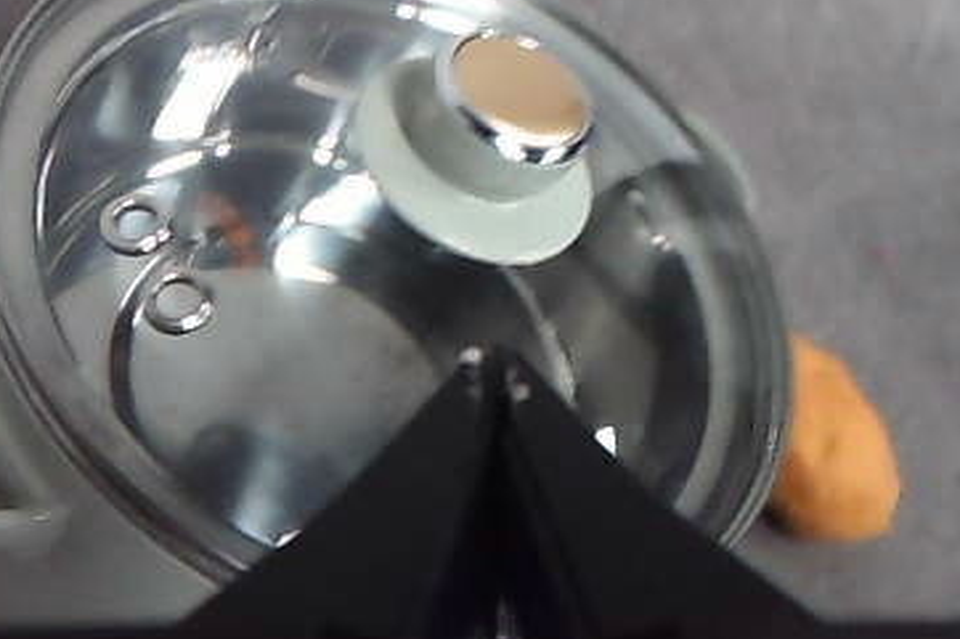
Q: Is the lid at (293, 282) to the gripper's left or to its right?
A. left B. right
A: A
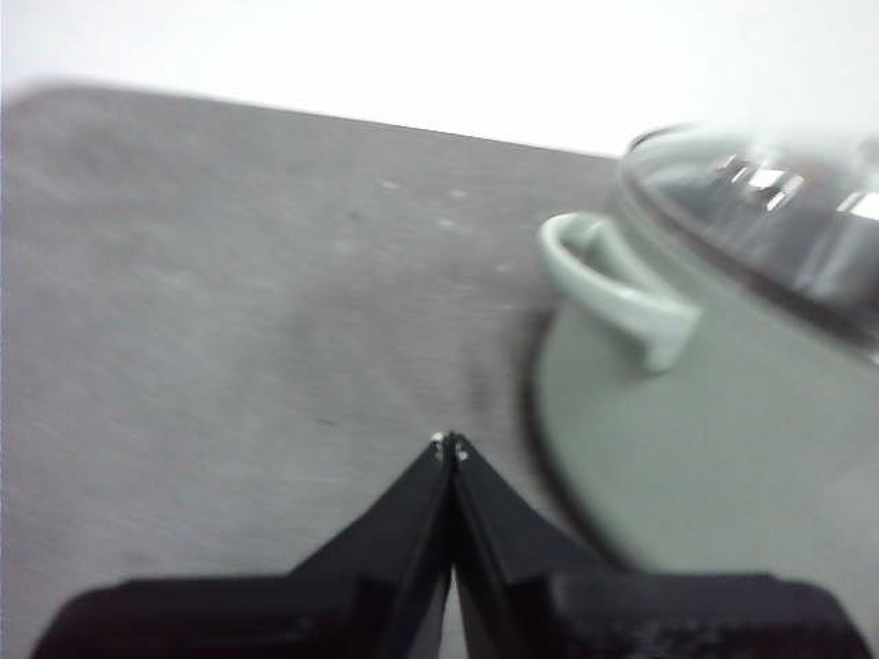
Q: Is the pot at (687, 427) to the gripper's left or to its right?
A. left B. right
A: B
